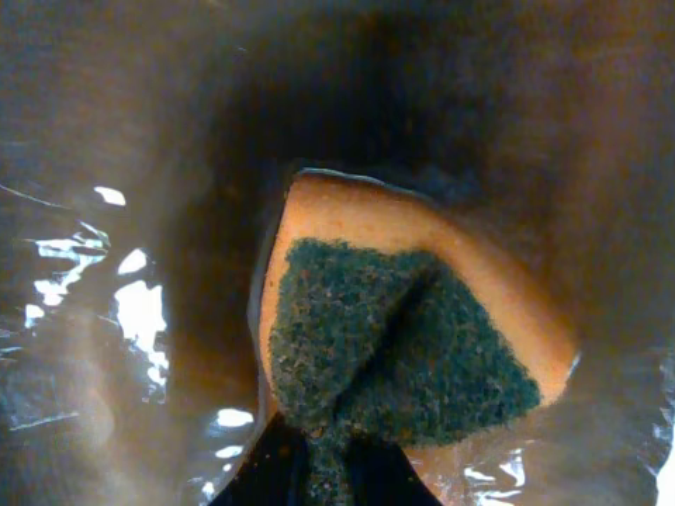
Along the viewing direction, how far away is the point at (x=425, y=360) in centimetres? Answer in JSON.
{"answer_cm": 7.7}
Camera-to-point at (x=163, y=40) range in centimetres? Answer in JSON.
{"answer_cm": 8.3}
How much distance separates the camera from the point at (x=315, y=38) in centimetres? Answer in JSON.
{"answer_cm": 8.4}
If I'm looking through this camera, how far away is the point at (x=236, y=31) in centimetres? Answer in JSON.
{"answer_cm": 8.3}
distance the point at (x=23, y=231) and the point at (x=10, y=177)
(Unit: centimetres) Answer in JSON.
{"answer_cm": 1.1}
